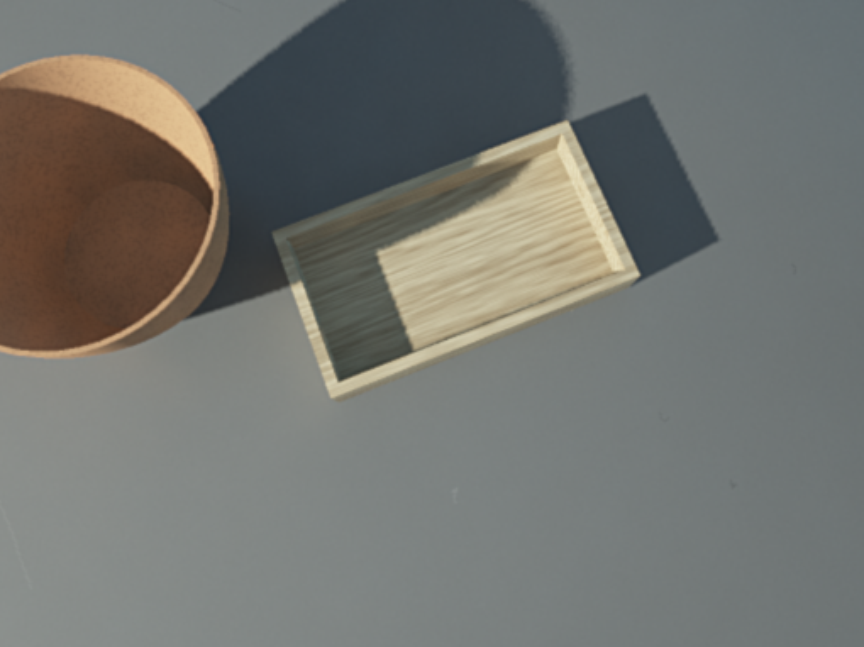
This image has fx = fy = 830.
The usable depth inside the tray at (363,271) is 15 mm.
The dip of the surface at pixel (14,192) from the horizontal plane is 73°.
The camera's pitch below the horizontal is 80°.
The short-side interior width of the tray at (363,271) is 52 mm.
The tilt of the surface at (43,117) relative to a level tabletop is 77°.
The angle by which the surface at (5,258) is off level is 72°.
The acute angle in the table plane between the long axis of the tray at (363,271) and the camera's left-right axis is 21°.
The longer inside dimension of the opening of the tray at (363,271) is 102 mm.
